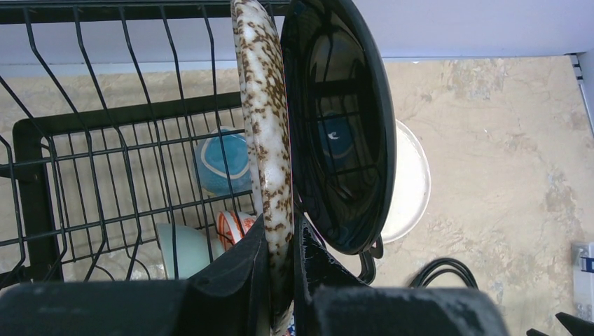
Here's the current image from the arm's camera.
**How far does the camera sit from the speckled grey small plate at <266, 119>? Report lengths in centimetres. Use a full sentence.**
Seen from the camera, the speckled grey small plate at <266, 119> lies at a depth of 11.0 centimetres.

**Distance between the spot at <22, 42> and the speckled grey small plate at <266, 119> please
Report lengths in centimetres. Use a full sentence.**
The spot at <22, 42> and the speckled grey small plate at <266, 119> are 40.2 centimetres apart.

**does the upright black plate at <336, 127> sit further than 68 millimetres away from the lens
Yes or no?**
yes

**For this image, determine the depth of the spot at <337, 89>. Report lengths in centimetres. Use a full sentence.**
The range from the camera to the spot at <337, 89> is 14.8 centimetres.

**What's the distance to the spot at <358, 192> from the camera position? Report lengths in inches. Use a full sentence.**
Measured from the camera, the spot at <358, 192> is 6.1 inches away.

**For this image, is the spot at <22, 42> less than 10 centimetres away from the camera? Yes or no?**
no

